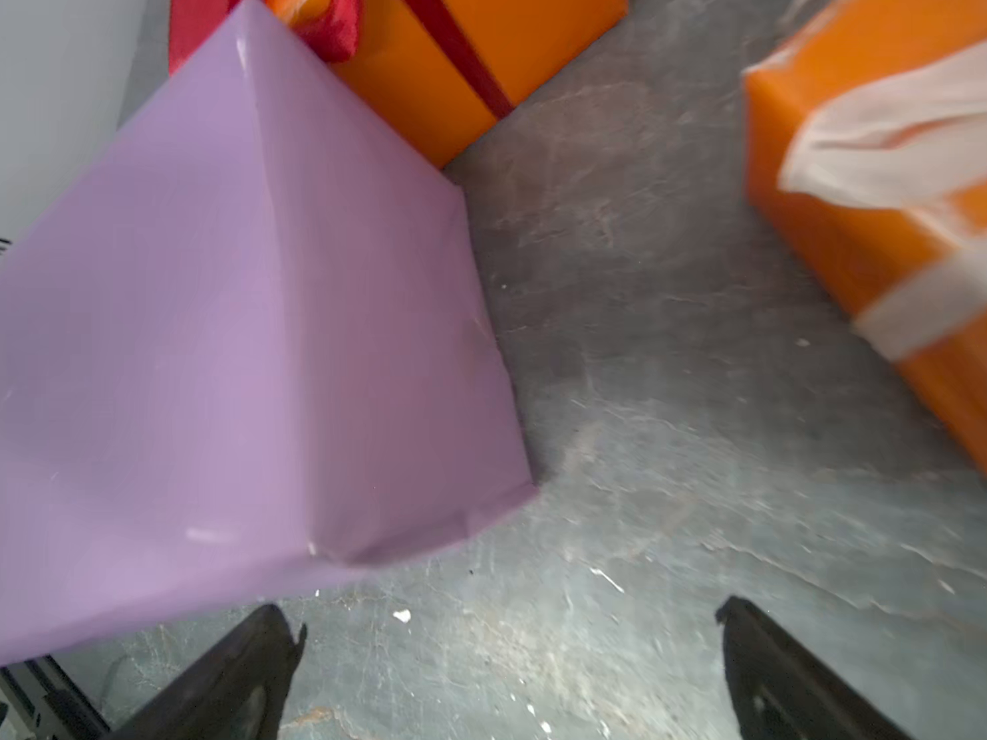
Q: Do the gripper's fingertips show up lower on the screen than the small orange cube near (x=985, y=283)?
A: Yes
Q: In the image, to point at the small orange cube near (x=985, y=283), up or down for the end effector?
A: Up
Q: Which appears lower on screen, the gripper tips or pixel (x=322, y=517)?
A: The gripper tips
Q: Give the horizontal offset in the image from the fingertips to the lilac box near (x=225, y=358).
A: Left by 0.079 metres
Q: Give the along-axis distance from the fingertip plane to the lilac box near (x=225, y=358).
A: 0.050 metres
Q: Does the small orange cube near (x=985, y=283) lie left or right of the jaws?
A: Right
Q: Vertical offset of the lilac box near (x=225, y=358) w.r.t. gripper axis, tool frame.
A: Up by 0.035 metres
